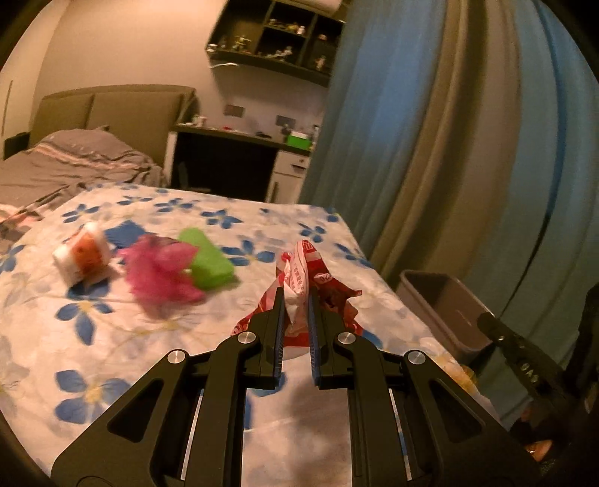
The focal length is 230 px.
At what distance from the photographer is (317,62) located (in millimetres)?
1413

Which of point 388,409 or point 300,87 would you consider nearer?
point 388,409

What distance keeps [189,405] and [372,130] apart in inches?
36.80

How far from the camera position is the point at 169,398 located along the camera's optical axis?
43 millimetres

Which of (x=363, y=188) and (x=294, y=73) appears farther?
(x=294, y=73)

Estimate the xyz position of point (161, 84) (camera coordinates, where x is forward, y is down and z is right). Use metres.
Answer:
(1.262, -1.221, -1.065)

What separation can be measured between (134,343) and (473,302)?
2.088ft

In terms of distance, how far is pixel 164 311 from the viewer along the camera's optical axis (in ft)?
0.770

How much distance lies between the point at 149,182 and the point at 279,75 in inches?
52.72

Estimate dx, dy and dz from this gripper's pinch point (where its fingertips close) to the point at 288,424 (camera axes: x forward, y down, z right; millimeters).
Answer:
(28, 136, -7)

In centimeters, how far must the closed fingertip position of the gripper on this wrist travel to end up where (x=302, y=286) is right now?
2.4

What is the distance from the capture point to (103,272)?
240mm

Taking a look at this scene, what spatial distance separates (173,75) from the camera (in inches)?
50.79

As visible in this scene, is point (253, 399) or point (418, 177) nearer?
point (253, 399)

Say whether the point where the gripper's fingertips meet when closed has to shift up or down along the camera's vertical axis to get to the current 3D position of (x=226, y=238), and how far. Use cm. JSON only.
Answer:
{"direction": "up", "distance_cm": 3.6}

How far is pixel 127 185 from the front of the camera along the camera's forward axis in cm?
52.7

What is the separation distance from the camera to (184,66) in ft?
4.203

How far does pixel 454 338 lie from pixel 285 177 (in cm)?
133.0

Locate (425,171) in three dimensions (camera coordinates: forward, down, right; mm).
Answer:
(504, -174, 333)

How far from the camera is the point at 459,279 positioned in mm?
485

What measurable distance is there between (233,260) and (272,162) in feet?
3.833

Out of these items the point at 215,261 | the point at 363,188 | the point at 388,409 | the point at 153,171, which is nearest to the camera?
the point at 388,409

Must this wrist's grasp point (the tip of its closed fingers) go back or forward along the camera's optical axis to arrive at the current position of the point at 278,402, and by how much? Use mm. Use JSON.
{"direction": "forward", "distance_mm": 49}

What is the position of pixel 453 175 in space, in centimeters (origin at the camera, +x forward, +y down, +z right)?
(46.9, -16.2, 40.4)

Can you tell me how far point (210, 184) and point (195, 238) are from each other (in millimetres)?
1322

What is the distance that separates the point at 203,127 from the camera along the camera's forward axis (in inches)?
50.65

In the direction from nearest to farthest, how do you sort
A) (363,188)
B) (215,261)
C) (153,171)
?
(215,261), (363,188), (153,171)
